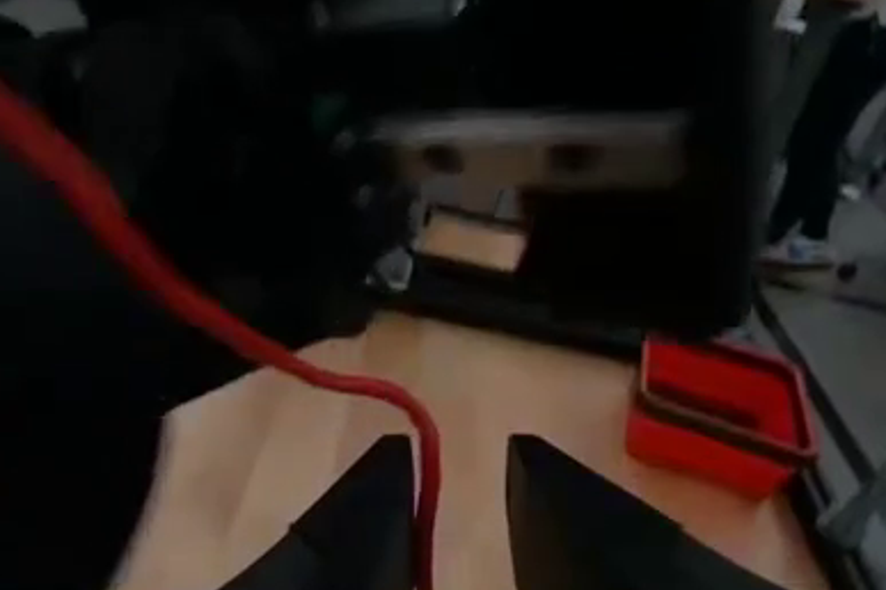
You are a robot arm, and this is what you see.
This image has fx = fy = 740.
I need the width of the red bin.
That'd be about 4.5in.
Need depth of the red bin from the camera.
The camera is 17.9in from the red bin.
